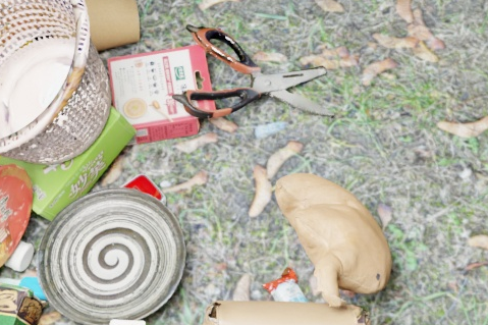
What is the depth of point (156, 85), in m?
1.18
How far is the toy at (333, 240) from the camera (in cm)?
102.2
